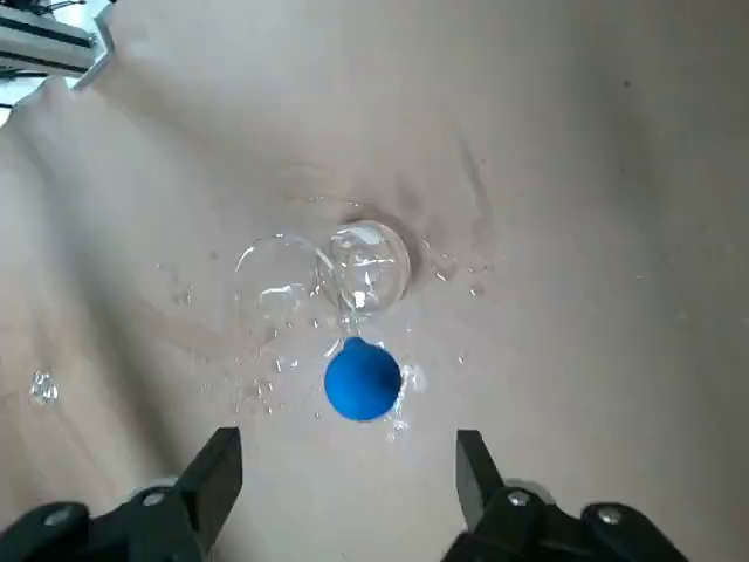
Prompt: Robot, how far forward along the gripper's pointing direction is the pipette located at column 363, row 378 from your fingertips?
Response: 1.3in

